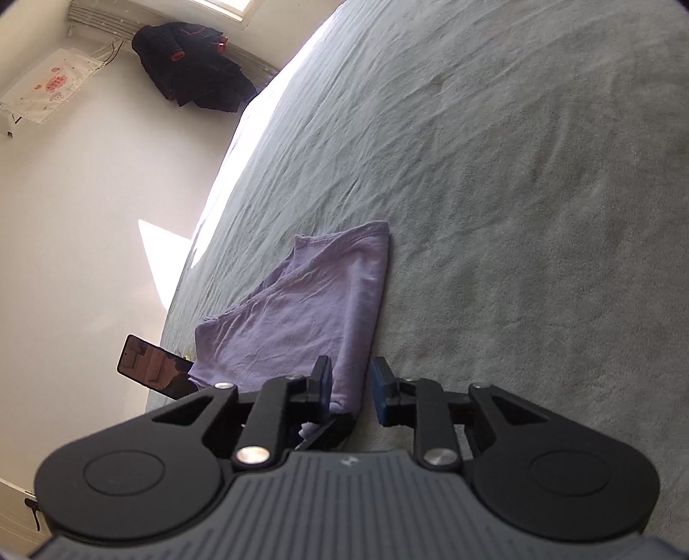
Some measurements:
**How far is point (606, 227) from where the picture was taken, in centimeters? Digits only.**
10.1

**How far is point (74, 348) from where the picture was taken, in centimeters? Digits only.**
115.7

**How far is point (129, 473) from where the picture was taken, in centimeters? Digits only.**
4.5

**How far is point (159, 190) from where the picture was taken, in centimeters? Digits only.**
172.8

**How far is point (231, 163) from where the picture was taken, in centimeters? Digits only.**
114.9

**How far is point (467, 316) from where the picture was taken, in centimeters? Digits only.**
14.7

